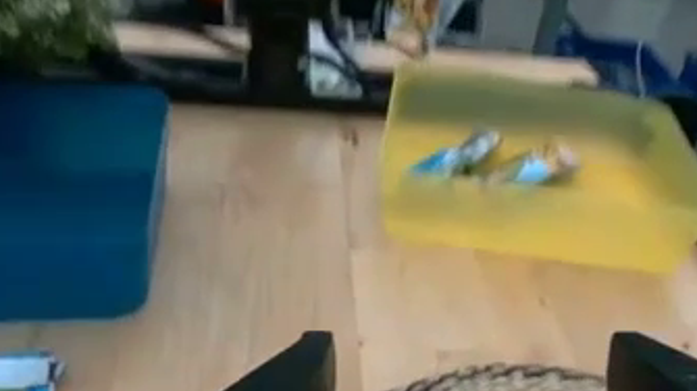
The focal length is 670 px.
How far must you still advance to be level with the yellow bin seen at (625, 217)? Around 362 millimetres.
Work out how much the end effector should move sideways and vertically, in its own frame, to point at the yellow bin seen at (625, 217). Right: 144 millimetres and down: 98 millimetres.
